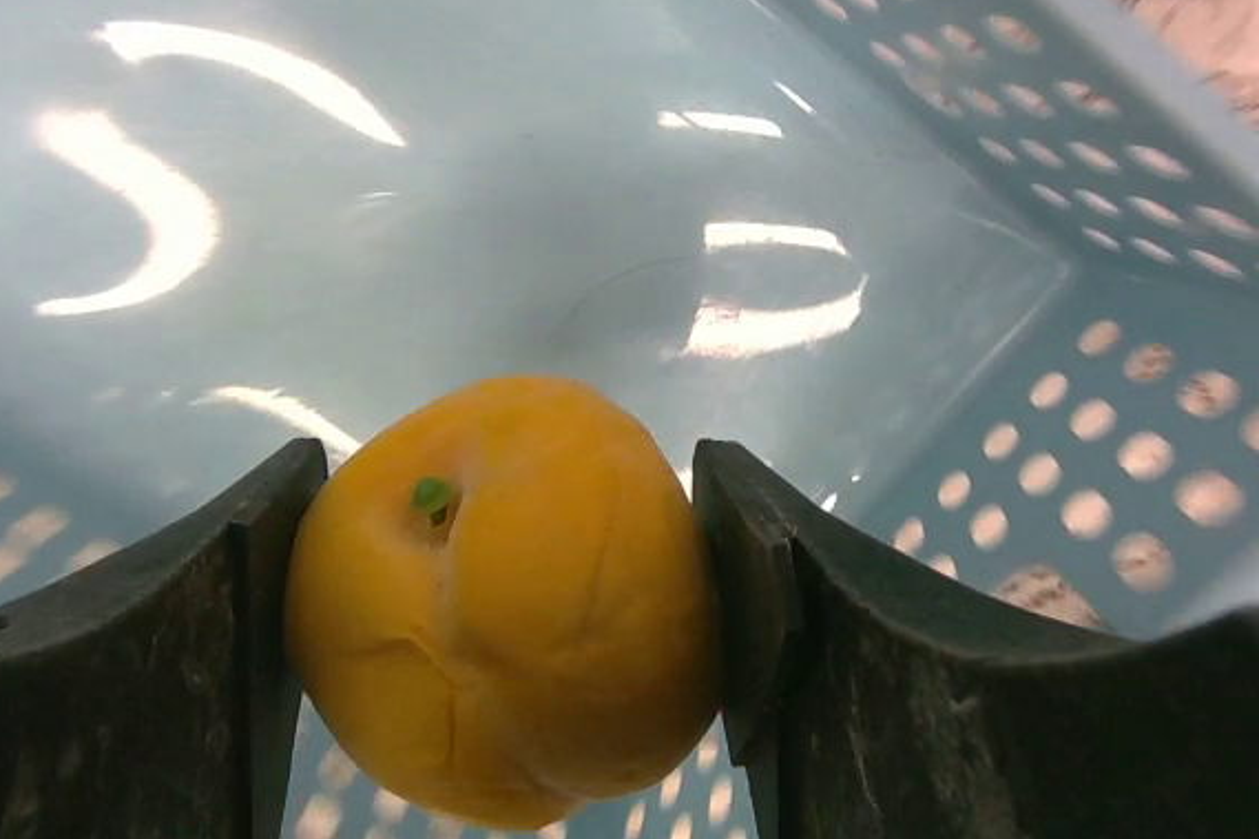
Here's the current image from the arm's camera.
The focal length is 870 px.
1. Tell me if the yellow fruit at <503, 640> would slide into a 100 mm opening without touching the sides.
Yes
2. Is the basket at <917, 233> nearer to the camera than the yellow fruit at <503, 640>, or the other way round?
The yellow fruit
